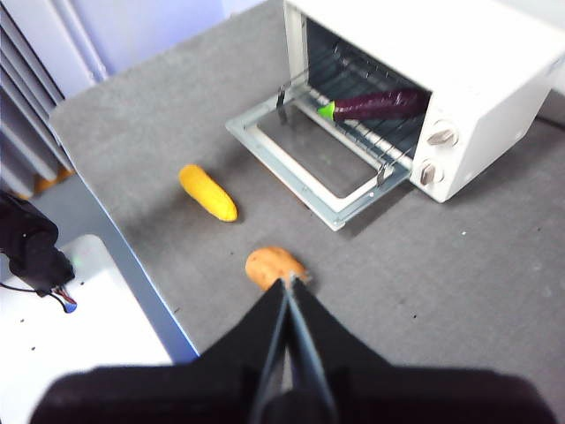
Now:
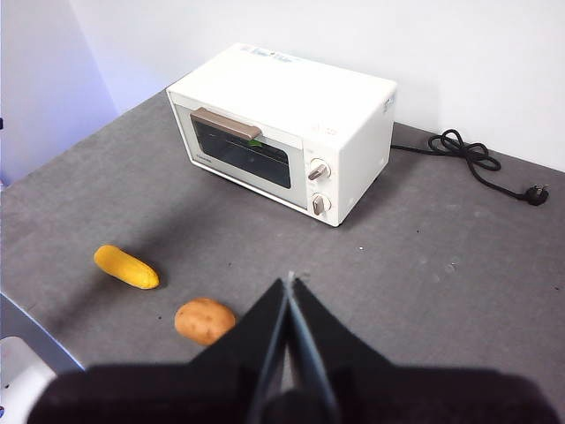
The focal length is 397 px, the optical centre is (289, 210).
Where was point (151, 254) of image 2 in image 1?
[234, 184]
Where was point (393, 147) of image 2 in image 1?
[537, 118]
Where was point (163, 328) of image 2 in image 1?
[234, 265]
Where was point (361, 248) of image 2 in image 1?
[464, 233]
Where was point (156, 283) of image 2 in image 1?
[234, 217]
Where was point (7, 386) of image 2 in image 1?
[82, 283]
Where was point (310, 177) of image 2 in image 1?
[429, 141]
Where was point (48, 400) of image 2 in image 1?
on the gripper
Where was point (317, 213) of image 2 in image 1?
[423, 183]
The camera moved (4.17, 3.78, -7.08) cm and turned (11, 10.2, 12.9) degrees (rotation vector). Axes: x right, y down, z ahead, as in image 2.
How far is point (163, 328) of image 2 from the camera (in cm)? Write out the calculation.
Same point in image 1: (234, 265)
Lens distortion: small
Corrected for the turn = (234, 265) rotated by (-11, -10.2, -12.9) degrees = (179, 370)
Disparity in y = 370 - 328 = 42 px
Pixels from centre = 370 - 210 = 160 px
Depth = (focal length × move down - pixels from centre × move ahead) / disparity = (397 × 3.78 - 160 × (-7.08)) / 42 = (1500.66 - (-1132.8)) / 42 = 2633.46 / 42 = 62.7 cm
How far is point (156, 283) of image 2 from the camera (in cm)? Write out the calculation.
Same point in image 1: (234, 217)
Lens distortion: small
Corrected for the turn = (234, 217) rotated by (-11, -10.2, -12.9) degrees = (169, 317)
Disparity in y = 317 - 283 = 34 px
Pixels from centre = 317 - 210 = 107 px
Depth = (focal length × move down - pixels from centre × move ahead) / disparity = (397 × 3.78 - 107 × (-7.08)) / 34 = (1500.66 - (-757.56)) / 34 = 2258.22 / 34 = 66.4 cm
